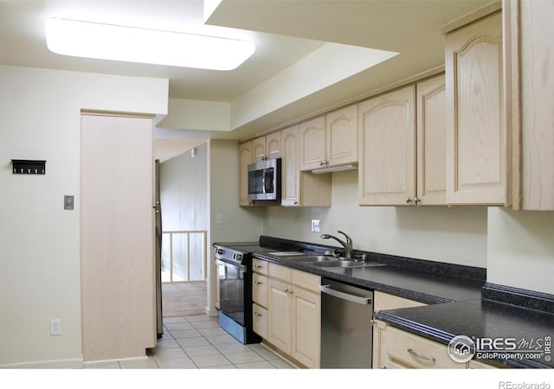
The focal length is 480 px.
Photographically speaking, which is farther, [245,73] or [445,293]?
[245,73]

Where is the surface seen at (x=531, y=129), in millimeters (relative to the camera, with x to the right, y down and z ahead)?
(870, -223, 1646)

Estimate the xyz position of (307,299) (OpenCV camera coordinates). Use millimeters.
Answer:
(220, 755, 3461)

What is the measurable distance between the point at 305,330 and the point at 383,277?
0.92 m

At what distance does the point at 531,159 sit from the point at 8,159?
11.7 feet

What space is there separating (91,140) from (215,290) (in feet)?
7.83

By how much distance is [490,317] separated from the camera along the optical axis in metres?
1.82

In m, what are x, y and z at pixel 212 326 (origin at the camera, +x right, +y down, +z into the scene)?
(-0.68, 1.40, 5.11)

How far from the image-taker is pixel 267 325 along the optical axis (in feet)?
13.6

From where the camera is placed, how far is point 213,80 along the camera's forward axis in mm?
4137

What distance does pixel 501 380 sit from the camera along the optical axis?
1.12 m

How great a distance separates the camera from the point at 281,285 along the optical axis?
153 inches

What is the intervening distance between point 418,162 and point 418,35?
85 centimetres

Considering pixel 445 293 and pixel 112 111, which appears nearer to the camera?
pixel 445 293

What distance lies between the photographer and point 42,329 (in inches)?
146

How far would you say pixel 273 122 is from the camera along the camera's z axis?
452 centimetres

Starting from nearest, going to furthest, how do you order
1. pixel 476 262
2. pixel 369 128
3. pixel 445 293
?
pixel 445 293 → pixel 476 262 → pixel 369 128

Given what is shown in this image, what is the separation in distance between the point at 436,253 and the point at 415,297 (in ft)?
2.59

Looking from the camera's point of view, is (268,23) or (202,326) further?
(202,326)

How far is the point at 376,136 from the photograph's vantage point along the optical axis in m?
3.20

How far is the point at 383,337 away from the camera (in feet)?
8.39

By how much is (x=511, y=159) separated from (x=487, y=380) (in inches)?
36.8

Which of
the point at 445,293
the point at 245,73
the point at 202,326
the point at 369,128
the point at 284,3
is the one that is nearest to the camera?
the point at 284,3
